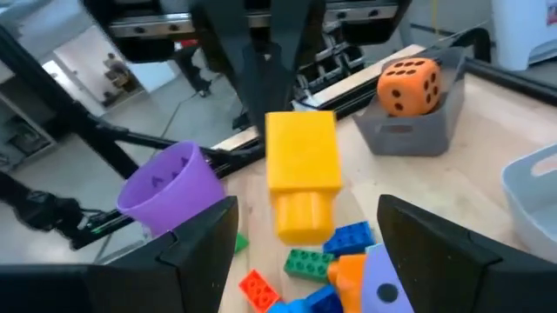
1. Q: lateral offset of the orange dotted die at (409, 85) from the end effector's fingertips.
Right 8.0 inches.
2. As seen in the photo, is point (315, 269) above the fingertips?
No.
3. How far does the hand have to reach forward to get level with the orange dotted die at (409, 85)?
Approx. 15.0 inches.
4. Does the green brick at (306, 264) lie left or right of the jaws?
Right.
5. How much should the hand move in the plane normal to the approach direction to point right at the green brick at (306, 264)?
Right 0.9 inches and down 7.7 inches.
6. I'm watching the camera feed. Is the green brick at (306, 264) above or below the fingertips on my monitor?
Below.
